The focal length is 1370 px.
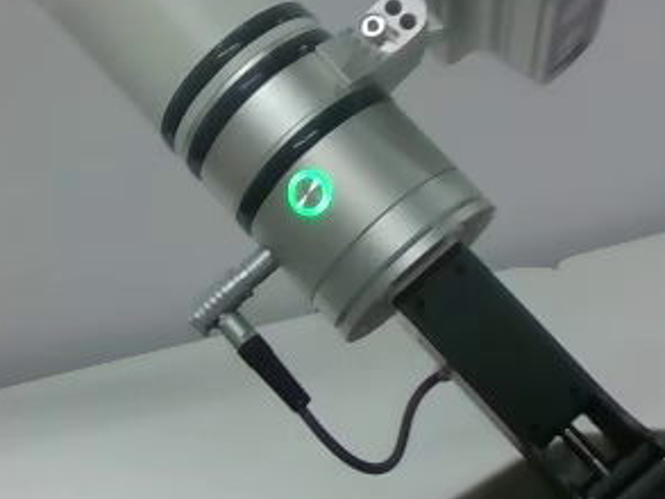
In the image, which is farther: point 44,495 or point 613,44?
point 613,44

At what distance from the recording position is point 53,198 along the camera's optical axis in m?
0.866

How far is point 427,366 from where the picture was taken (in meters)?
0.807

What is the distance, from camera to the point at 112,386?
2.739 feet

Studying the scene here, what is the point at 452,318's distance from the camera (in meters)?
0.441

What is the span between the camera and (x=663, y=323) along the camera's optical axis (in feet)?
2.711

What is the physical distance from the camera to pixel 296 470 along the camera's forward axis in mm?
691

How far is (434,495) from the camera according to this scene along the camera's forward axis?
64.5 centimetres

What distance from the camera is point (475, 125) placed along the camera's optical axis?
95.1cm

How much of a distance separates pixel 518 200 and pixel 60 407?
360mm

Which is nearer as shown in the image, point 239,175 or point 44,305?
point 239,175

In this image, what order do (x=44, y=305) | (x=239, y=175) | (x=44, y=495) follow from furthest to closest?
1. (x=44, y=305)
2. (x=44, y=495)
3. (x=239, y=175)

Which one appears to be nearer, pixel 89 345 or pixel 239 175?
pixel 239 175

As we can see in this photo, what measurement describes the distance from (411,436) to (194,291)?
0.253m

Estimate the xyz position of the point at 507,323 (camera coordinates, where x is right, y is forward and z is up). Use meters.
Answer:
(0.055, 0.442, -0.024)

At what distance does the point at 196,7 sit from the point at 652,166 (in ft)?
2.034

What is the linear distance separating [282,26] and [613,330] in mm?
430

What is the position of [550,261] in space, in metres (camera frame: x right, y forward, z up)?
(0.155, 0.995, -0.009)

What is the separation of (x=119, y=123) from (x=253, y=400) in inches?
8.15

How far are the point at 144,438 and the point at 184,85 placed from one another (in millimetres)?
347

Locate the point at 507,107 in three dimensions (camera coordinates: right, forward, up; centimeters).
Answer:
(11.9, 95.6, 9.7)

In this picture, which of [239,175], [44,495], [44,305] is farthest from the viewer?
[44,305]

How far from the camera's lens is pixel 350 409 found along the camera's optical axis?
75.6 cm
